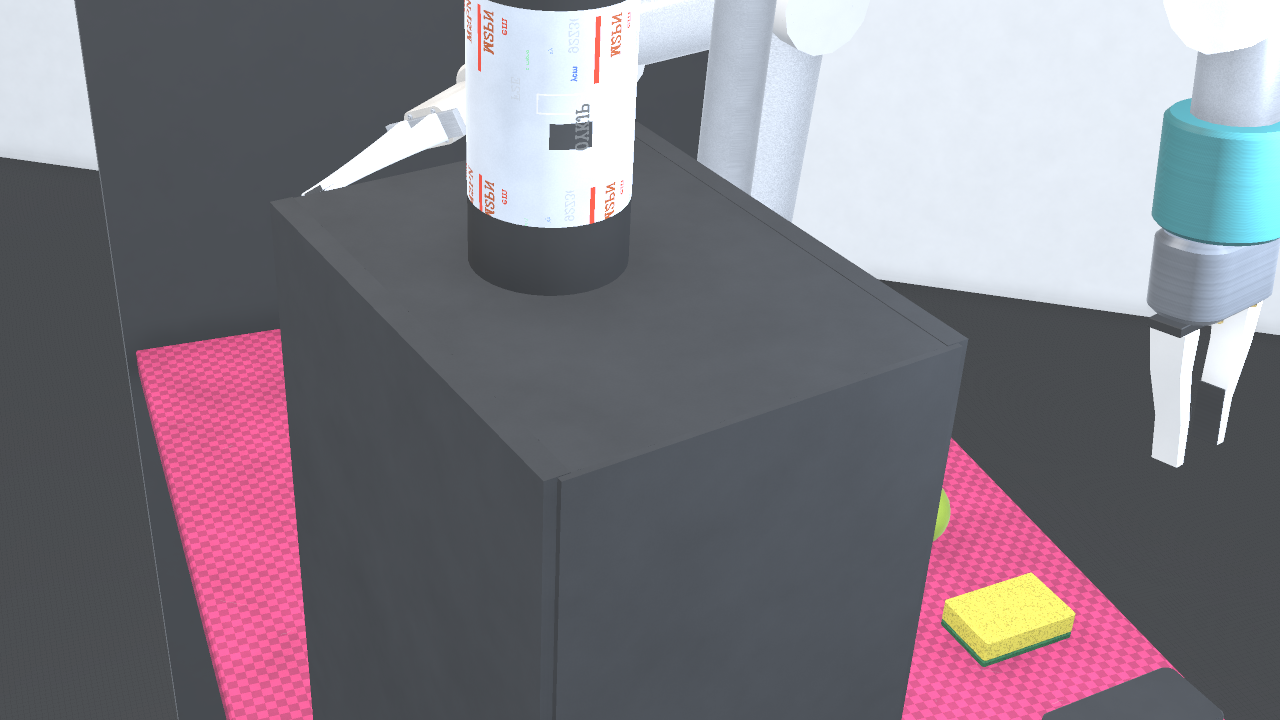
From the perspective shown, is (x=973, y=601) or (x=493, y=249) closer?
(x=493, y=249)

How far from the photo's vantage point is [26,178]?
4162 millimetres

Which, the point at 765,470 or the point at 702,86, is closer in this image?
the point at 765,470

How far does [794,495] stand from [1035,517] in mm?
2416

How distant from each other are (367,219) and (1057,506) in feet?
8.058

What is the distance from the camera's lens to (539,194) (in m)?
0.817

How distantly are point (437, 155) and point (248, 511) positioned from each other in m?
0.455

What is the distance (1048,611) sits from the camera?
1.365 meters

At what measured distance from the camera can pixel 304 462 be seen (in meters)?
0.998

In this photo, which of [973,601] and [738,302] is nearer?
[738,302]

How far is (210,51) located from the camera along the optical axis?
61.95 inches

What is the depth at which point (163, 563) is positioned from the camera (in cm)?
185.5

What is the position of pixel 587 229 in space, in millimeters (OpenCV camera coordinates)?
(-27, -67, 834)

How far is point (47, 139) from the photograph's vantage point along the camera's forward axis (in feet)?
13.794

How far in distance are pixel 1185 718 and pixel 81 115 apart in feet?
11.586

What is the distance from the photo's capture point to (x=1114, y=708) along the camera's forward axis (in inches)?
51.07

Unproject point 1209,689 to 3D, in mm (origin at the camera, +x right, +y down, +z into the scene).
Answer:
(958, 554, 2717)
